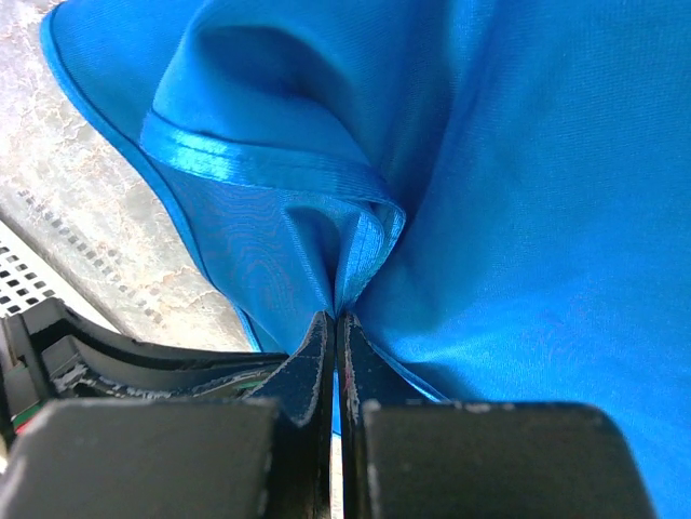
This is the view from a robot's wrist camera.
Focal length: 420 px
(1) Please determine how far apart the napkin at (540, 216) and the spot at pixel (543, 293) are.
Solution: 0.026 m.
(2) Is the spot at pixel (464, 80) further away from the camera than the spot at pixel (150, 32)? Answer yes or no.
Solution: No.
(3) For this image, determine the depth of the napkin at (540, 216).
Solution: 0.114 m.
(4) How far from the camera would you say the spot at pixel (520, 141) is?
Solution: 0.106 m.
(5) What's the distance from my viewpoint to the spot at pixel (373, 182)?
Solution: 0.117 m.
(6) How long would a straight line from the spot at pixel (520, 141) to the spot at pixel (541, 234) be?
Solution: 0.027 m.
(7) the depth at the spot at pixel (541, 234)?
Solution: 0.116 m.
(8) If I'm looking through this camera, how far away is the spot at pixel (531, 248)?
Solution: 0.120 m.
